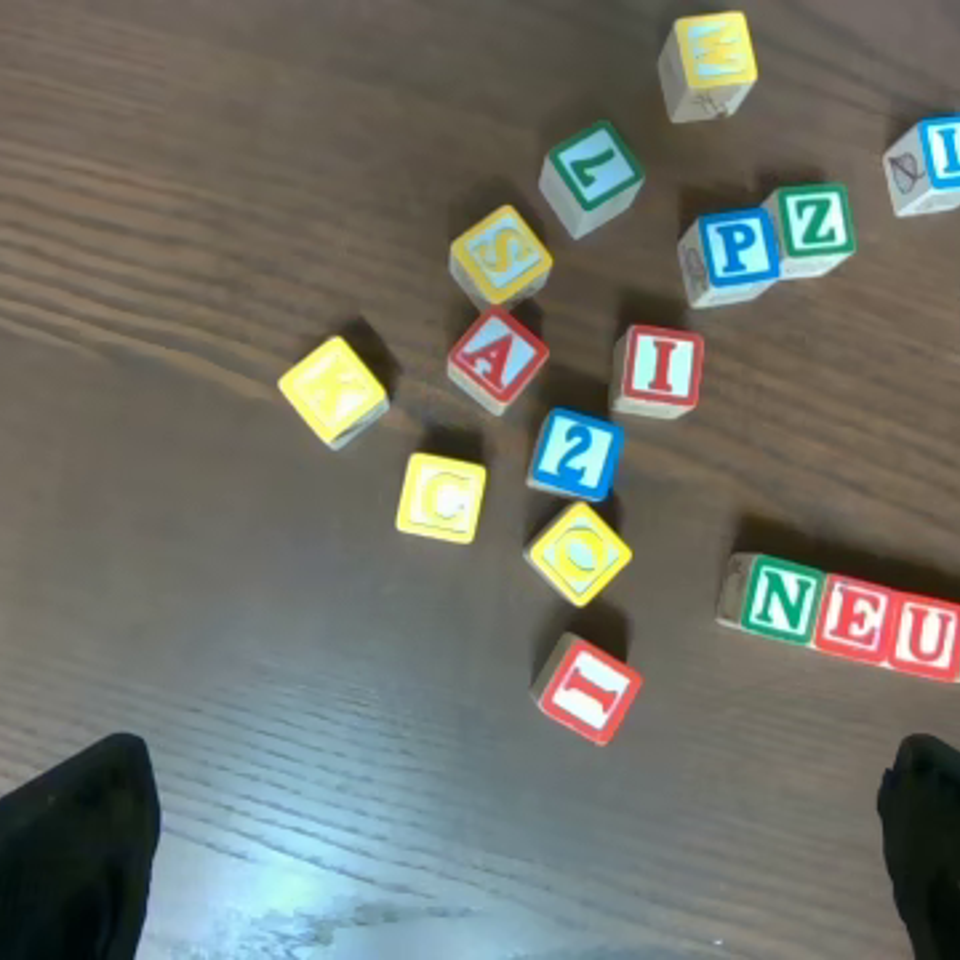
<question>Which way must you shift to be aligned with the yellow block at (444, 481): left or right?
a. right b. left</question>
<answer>b</answer>
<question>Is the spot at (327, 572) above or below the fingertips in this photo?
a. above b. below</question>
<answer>a</answer>
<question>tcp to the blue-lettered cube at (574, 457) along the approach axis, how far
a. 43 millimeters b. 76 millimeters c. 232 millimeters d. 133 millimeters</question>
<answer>c</answer>
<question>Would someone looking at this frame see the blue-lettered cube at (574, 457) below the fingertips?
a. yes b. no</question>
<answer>b</answer>
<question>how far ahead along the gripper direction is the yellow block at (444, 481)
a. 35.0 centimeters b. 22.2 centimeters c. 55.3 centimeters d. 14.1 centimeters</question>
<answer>b</answer>
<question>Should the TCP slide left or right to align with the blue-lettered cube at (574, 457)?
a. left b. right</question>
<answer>b</answer>
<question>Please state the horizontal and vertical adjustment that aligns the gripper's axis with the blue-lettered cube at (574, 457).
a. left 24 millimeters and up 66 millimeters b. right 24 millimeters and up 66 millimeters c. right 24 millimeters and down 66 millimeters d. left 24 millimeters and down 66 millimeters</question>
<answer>c</answer>
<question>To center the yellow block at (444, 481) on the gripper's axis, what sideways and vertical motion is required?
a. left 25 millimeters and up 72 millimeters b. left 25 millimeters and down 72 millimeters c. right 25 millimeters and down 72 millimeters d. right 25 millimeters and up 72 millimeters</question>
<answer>b</answer>
